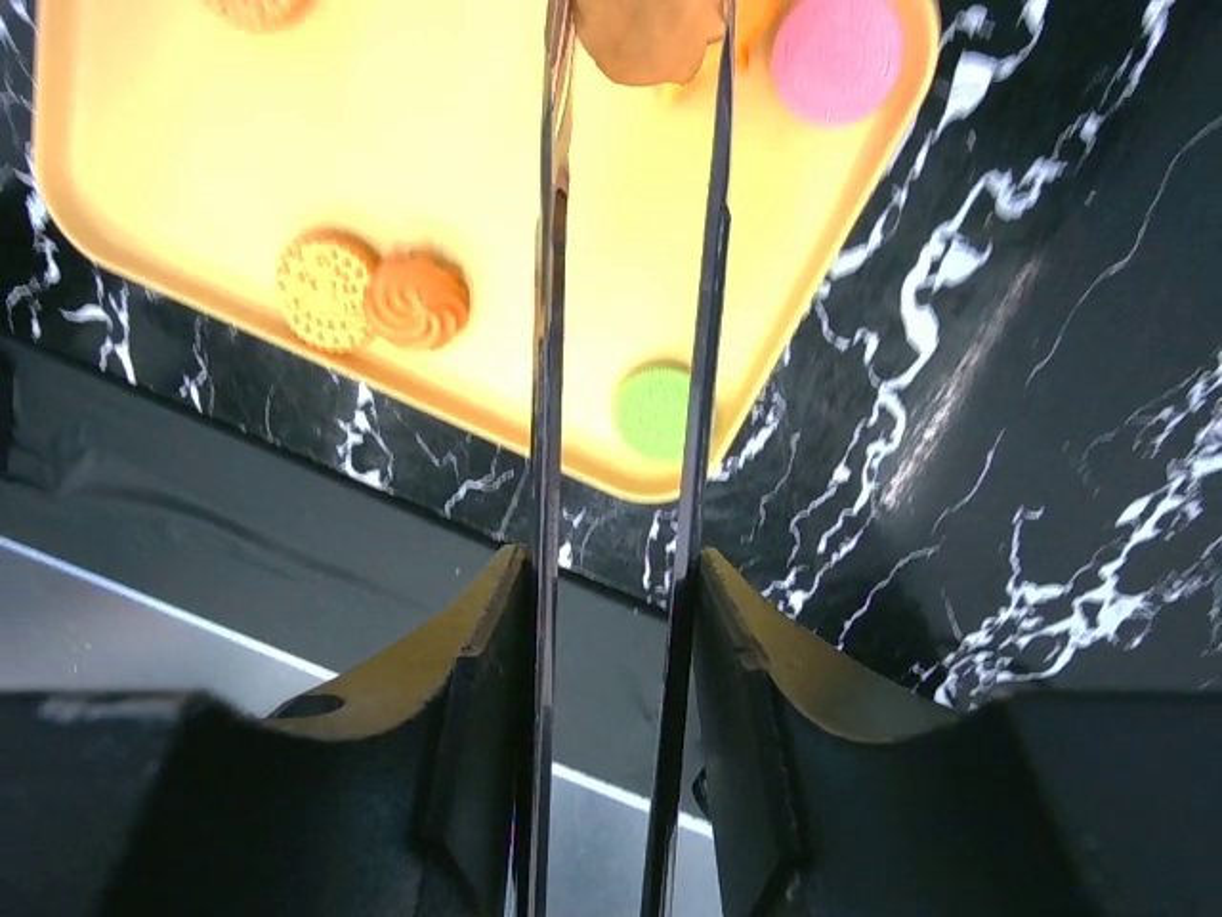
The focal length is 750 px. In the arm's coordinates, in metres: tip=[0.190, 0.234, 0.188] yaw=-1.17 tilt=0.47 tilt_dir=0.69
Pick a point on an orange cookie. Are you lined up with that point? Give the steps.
Orange cookie: pixel (325, 268)
Where the gripper would land: (676, 340)
Error right in the picture ≈ -0.142 m
Error up in the picture ≈ 0.030 m
Picture right, in the arm's axes = (cos(yaw), sin(yaw)) = (cos(-1.17), sin(-1.17)) = (0.390, -0.921)
Picture up, in the arm's axes = (-sin(yaw), cos(yaw)) = (0.921, 0.390)
Move = error right · picture right + error up · picture up = -0.142 · (0.390, -0.921) + 0.030 · (0.921, 0.390) = (-0.028, 0.142) m
New position = tip + move = (0.190, 0.234) + (-0.028, 0.142) = (0.162, 0.376) m
Length of the move = √((-0.028)² + 0.142²) = 0.145 m
Lined up (within 0.02 m)? 0.145 ≥ 0.02, so no
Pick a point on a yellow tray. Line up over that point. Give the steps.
Yellow tray: pixel (197, 142)
Where the gripper would land: (676, 340)
Error right in the picture ≈ -0.194 m
Error up in the picture ≈ 0.078 m
Picture right, in the arm's axes = (cos(yaw), sin(yaw)) = (cos(-1.17), sin(-1.17)) = (0.390, -0.921)
Picture up, in the arm's axes = (-sin(yaw), cos(yaw)) = (0.921, 0.390)
Move = error right · picture right + error up · picture up = -0.194 · (0.390, -0.921) + 0.078 · (0.921, 0.390) = (-0.004, 0.209) m
New position = tip + move = (0.190, 0.234) + (-0.004, 0.209) = (0.186, 0.443) m
Length of the move = √((-0.004)² + 0.209²) = 0.209 m
Lined up already (within 0.02 m)? 0.209 ≥ 0.02, so no
